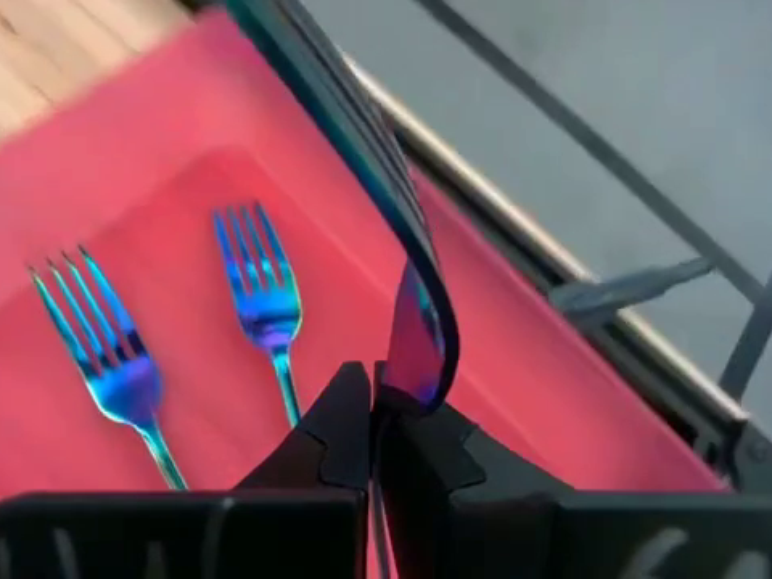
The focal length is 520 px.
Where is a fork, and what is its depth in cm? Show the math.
Position in the image: (116, 364)
Edge pixels: (87, 388), (150, 356)
Size in pixels = √((150 - 87)² + (388 - 356)²) = 71 px
Actual size ≈ 2.5 cm
Depth = focal length × actual size / size in pixels = 520 × 2.5 / 71 = 18.3 cm
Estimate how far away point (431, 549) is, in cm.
6.7
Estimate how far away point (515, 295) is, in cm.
17.7
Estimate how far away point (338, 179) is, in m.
0.22
